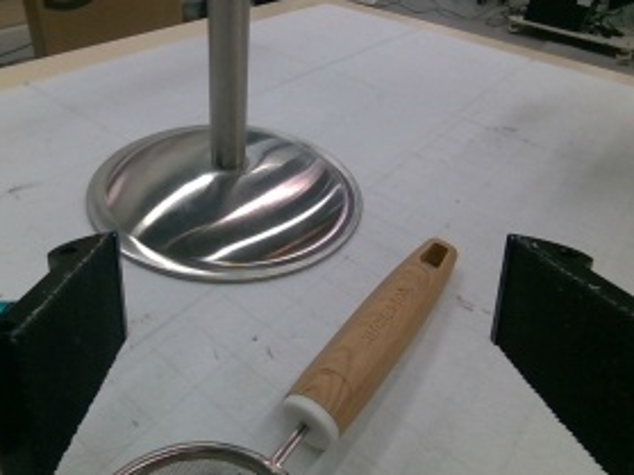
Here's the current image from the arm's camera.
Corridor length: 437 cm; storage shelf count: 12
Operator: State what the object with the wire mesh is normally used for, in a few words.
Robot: Straining or sifting food
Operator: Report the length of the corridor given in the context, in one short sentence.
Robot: The corridor is 437 cm long.
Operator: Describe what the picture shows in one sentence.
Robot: A strainer with a wood-look handle lies on a white work surface between two black gripper fingers, with a shiny round metal base and upright pole behind it.
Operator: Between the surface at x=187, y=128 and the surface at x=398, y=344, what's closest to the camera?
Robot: The surface at x=398, y=344
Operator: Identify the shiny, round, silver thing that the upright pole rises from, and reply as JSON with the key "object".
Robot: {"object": "metal stand base"}
